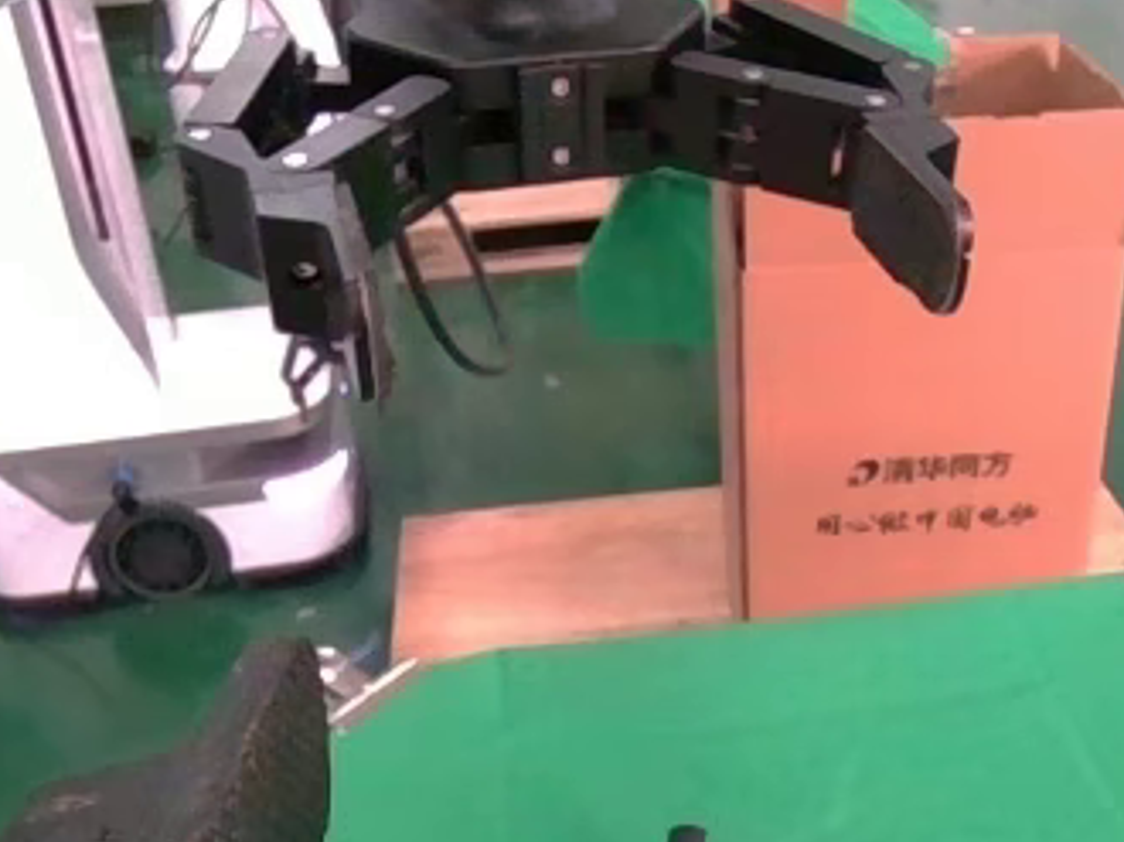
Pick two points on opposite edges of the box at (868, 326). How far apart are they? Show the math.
Physical size ≈ 39.6 cm
Edges: (719, 331), (1118, 320)
Apparent size = √((1118 − 719)² + (331 − 320)²) = 399 px
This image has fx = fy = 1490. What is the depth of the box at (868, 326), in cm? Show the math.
Distance from the camera = focal length × physical size / apparent size = 1490 × 39.6 / 399 = 147.9 cm
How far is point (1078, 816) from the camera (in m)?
0.816
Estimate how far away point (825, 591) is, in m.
1.643
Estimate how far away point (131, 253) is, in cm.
206.4
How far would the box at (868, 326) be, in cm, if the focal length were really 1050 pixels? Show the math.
Distance from the camera = focal length × physical size / apparent size = 1050 × 39.6 / 399 = 104.2 cm
